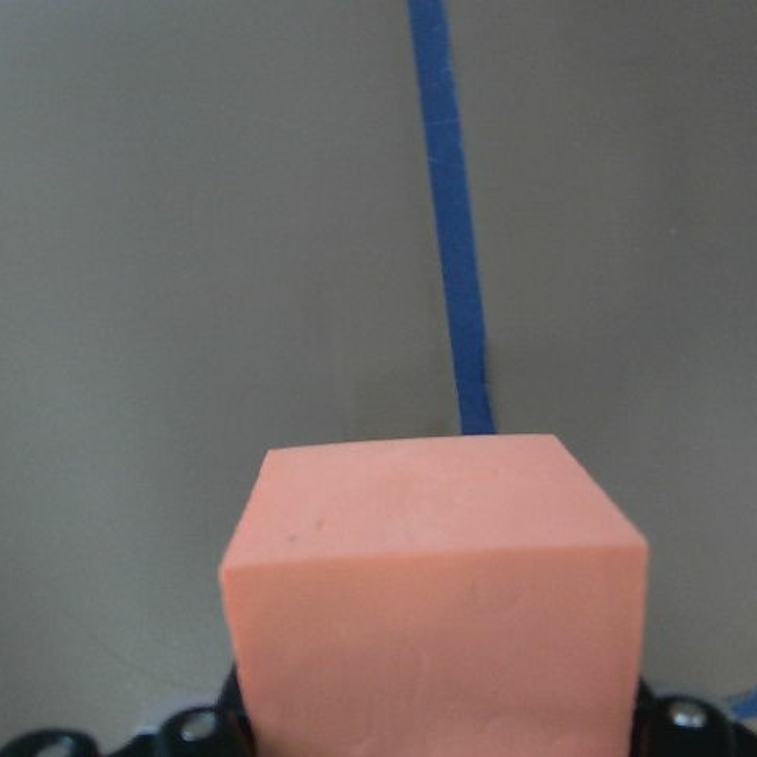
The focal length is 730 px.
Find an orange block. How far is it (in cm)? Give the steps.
Pixel: (434, 595)
Edges: (223, 596), (644, 596)
Apparent span = 644 - 223 = 421 px
Physical span ≈ 6.0 cm
Depth = focal length * physical span / apparent span = 730 * 6.0 / 421 = 10.4 cm
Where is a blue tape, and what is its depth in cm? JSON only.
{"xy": [431, 32], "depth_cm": 19.3}
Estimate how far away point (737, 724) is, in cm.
10.2
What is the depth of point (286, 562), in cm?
10.2
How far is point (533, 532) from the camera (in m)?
0.11
